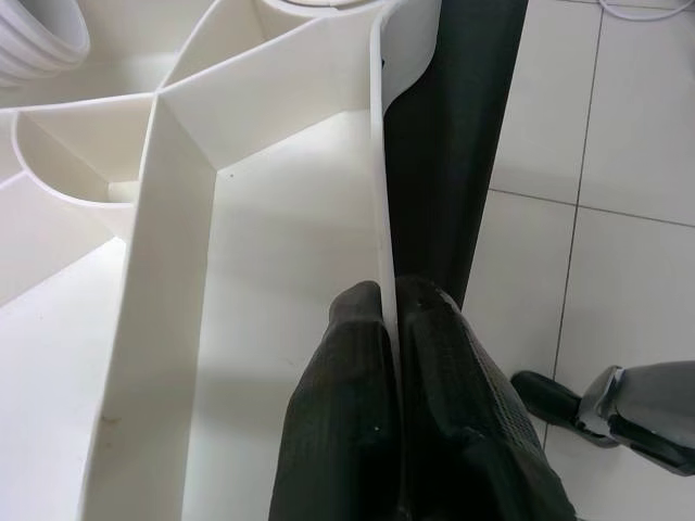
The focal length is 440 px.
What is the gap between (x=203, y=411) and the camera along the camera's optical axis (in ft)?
0.408

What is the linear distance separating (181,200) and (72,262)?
0.145ft

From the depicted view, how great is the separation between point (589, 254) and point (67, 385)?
34.03 inches

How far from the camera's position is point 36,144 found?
136 mm

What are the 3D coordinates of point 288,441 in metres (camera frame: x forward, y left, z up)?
(0.064, 0.009, -0.026)

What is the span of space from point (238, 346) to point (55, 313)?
0.216 feet

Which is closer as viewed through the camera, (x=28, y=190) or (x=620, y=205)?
(x=28, y=190)

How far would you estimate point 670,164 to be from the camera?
2.780 ft

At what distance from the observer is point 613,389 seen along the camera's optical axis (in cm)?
53.6

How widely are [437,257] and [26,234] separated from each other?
0.123 meters

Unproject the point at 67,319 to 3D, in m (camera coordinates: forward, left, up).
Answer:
(0.144, 0.091, -0.020)

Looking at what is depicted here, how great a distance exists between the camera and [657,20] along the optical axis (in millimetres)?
829

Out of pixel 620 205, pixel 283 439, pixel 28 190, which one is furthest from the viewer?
pixel 620 205

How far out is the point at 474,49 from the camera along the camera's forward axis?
161 mm

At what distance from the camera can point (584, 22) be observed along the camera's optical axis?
902 mm

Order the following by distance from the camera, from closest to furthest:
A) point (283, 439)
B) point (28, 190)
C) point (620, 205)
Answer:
point (283, 439) < point (28, 190) < point (620, 205)

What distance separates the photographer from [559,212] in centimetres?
86.1

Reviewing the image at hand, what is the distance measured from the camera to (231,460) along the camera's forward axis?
4.62 inches

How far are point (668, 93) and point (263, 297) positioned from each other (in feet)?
3.276

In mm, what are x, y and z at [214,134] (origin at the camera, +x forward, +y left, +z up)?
(149, 46, 40)

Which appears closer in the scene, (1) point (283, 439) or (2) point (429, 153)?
(1) point (283, 439)

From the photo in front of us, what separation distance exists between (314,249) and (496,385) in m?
0.085

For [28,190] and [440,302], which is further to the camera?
[28,190]
